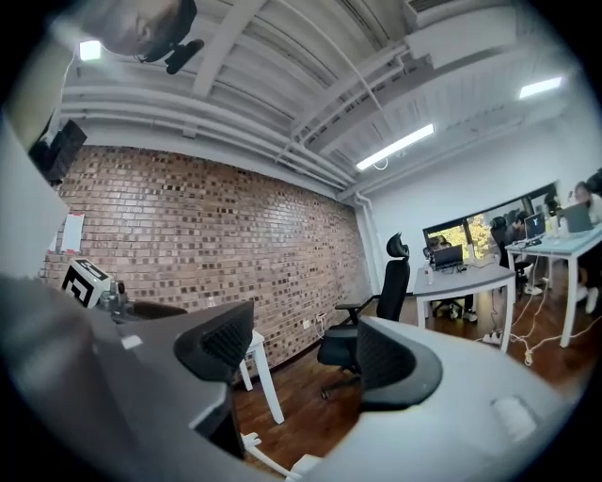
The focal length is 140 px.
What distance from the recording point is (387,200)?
287.9 centimetres

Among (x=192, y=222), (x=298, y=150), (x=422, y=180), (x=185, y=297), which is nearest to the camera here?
(x=185, y=297)

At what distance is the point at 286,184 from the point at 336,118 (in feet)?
3.96

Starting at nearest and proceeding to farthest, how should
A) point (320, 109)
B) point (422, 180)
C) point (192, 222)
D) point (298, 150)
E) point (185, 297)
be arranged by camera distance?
point (185, 297) < point (192, 222) < point (320, 109) < point (298, 150) < point (422, 180)

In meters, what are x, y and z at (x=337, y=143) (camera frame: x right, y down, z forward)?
(0.486, -1.289, 1.745)

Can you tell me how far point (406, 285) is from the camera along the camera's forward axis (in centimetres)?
65.5

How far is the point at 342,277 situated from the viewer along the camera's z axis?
2.38m

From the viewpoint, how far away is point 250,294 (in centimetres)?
128.3

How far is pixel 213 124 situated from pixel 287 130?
1.03 m

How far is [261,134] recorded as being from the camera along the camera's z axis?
4.860 ft

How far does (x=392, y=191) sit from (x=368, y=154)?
1.01 m

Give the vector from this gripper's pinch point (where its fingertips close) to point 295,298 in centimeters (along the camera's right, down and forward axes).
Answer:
(-7.0, 69.8, 151.4)

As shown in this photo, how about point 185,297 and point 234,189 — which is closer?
point 185,297

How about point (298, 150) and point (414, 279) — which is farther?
point (414, 279)

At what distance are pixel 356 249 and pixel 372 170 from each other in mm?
1672

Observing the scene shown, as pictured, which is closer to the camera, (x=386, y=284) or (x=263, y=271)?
(x=386, y=284)

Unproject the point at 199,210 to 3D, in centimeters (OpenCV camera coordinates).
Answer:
(-95.0, -24.0, 114.3)

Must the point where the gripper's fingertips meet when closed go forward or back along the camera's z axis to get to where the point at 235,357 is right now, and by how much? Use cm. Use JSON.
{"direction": "back", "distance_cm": 4.4}

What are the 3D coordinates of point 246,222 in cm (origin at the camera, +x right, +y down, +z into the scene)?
(-59.1, -14.6, 145.6)

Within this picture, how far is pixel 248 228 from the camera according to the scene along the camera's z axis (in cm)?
145.7

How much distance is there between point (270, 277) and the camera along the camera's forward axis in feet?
4.85

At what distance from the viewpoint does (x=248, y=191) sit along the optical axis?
1.57 m

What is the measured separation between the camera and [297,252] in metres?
1.84

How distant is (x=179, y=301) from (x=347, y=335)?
1.23 meters

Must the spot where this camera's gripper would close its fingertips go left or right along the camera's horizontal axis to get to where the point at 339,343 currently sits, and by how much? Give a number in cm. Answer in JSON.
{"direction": "right", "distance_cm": 26.7}

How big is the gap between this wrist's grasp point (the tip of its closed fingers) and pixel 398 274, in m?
0.92

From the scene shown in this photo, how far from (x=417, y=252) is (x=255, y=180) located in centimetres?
321.0
